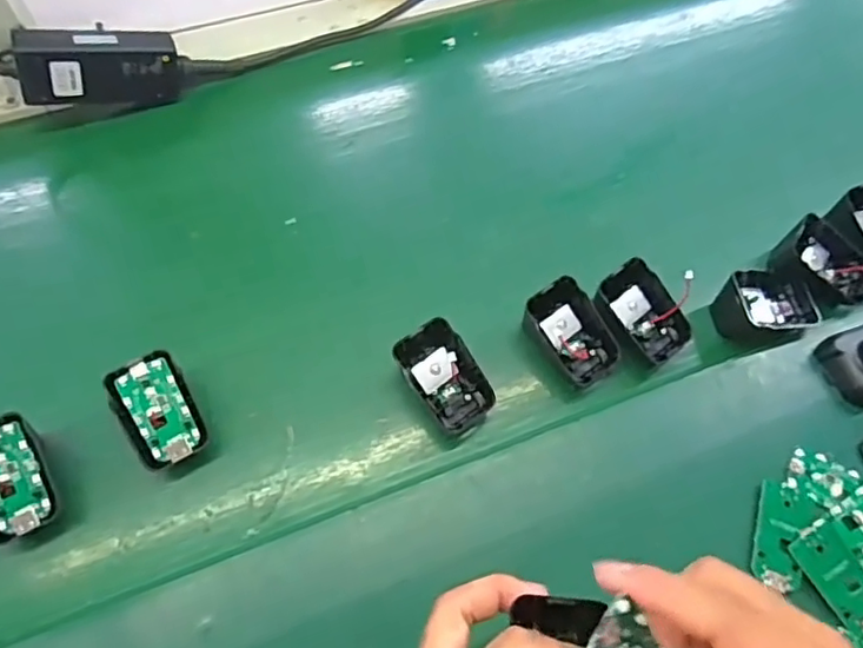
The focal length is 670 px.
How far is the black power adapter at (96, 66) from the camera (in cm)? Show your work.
Endpoints: (14, 66), (181, 67)
True span: about 13.3 cm
Span in the image = sqrt((181 - 14)^2 + (67 - 66)^2) = 167 px
Depth = focal length * true span / span in the image = 670 * 13.3 / 167 = 53.4 cm
